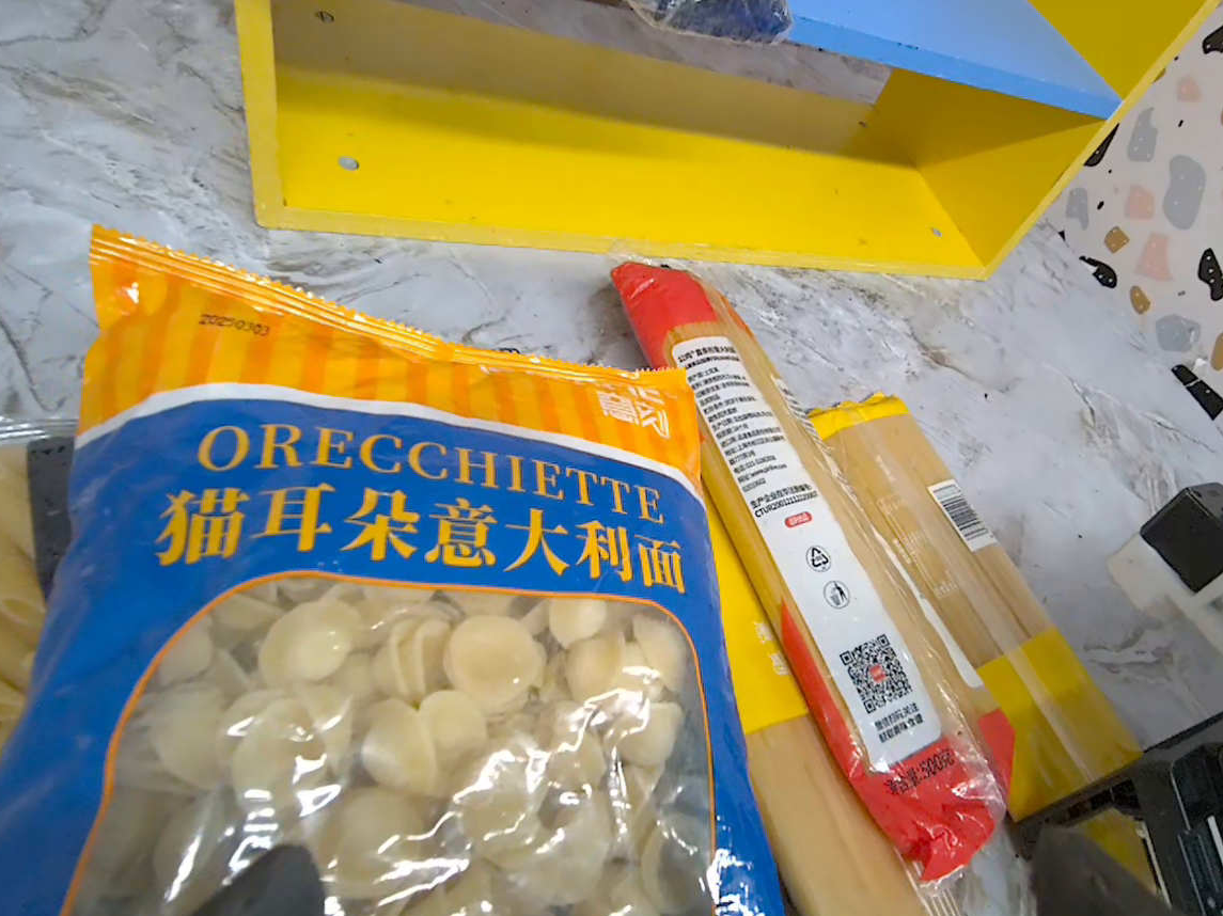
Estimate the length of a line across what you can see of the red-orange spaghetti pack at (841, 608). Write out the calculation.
Real size ~ 27.7 cm
Edges: (636, 264), (982, 845)
Size in pixels = sqrt((982 - 636)**2 + (845 - 264)**2) = 676 px
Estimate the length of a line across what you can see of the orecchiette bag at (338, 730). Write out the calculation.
Real size ~ 16.1 cm
Edges: (37, 662), (759, 825)
Size in pixels = sqrt((759 - 37)**2 + (825 - 662)**2) = 740 px
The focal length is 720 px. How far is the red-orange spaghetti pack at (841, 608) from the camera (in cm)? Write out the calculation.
Distance = focal length * real size / size in pixels = 720 * 27.7 / 676 = 29.5 cm
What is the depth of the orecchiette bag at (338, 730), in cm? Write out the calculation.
Distance = focal length * real size / size in pixels = 720 * 16.1 / 740 = 15.7 cm
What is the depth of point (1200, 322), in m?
0.66
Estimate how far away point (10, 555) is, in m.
0.19
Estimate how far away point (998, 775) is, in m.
0.28
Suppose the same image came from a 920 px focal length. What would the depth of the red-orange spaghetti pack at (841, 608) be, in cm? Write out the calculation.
Distance = focal length * real size / size in pixels = 920 * 27.7 / 676 = 37.7 cm
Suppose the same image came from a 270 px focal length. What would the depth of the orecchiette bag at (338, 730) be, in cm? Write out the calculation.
Distance = focal length * real size / size in pixels = 270 * 16.1 / 740 = 5.9 cm
